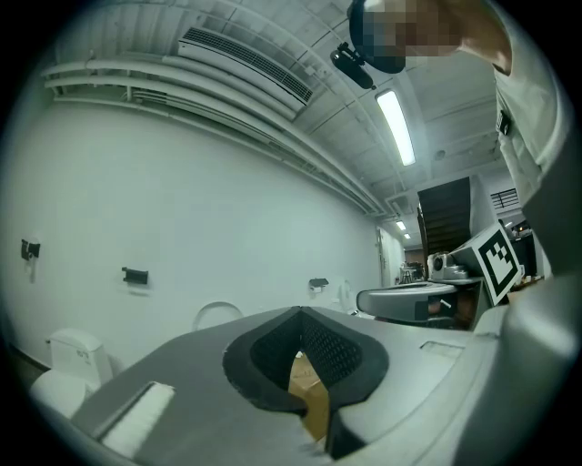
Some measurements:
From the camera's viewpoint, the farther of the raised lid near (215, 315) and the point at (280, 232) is the point at (280, 232).
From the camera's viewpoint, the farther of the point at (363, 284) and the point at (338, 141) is the point at (363, 284).
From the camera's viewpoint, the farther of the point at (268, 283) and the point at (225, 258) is the point at (268, 283).
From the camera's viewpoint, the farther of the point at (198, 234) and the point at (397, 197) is the point at (397, 197).
